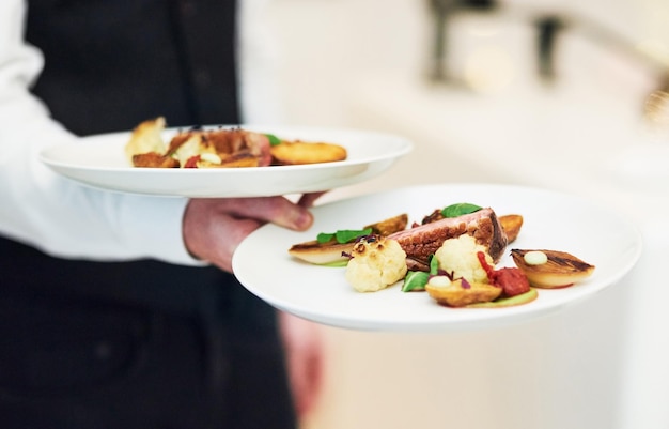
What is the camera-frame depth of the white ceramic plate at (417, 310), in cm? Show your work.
Edges: (232, 257), (638, 257)
Actual size across the view: about 30.1 cm
Apparent size = 638 - 232 = 406 px
Focal length: about 780 px
Depth = focal length * actual size / apparent size = 780 * 30.1 / 406 = 57.8 cm
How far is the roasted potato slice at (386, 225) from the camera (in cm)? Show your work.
Edges: (366, 228), (407, 214)
Actual size across the view: about 3.6 cm
Apparent size = sqrt((407 - 366)^2 + (228 - 214)^2) = 43 px
Depth = focal length * actual size / apparent size = 780 * 3.6 / 43 = 65.3 cm
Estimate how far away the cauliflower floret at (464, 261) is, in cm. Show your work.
Edges: (434, 257), (491, 257)
Actual size across the view: about 3.9 cm
Apparent size = 491 - 434 = 57 px
Depth = focal length * actual size / apparent size = 780 * 3.9 / 57 = 53.4 cm
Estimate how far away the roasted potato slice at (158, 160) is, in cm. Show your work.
Edges: (132, 161), (178, 161)
Actual size across the view: about 3.7 cm
Apparent size = 178 - 132 = 46 px
Depth = focal length * actual size / apparent size = 780 * 3.7 / 46 = 62.7 cm
